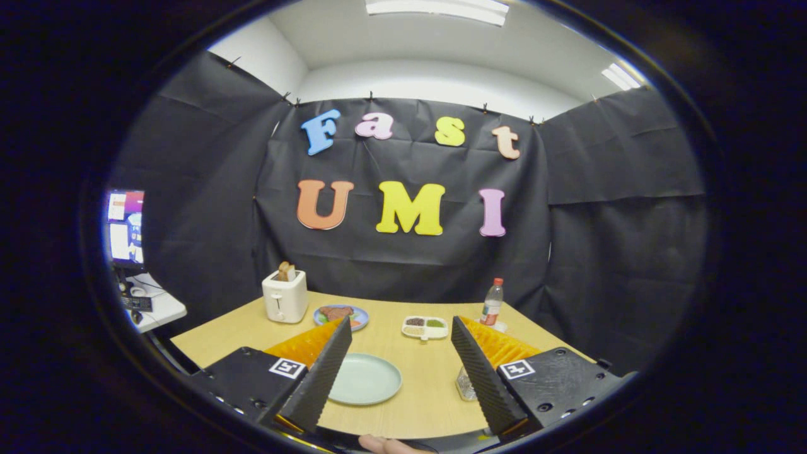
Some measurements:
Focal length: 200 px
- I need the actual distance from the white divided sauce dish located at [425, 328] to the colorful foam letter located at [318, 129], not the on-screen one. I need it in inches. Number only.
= 51.9
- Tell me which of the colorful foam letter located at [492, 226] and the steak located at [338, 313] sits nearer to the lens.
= steak
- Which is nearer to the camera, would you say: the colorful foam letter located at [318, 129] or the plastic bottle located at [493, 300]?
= plastic bottle
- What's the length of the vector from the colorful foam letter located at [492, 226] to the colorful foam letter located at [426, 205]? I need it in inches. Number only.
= 15.5
